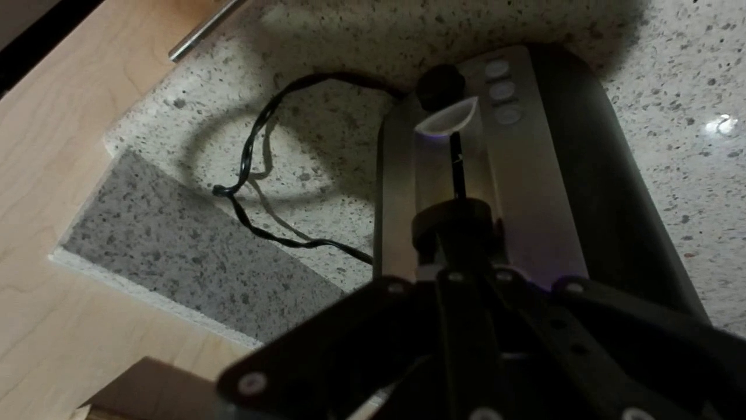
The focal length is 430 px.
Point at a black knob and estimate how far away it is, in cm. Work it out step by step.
Location: (439, 91)
Edges: (417, 98), (462, 76)
Apparent span = sqrt((462 - 417)^2 + (98 - 76)^2) = 50 px
Physical span: about 2.8 cm
Distance from the camera = focal length * physical span / apparent span = 430 * 2.8 / 50 = 24.1 cm
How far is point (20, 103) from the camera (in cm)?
31.7
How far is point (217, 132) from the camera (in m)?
0.34
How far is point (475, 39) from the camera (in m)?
0.27
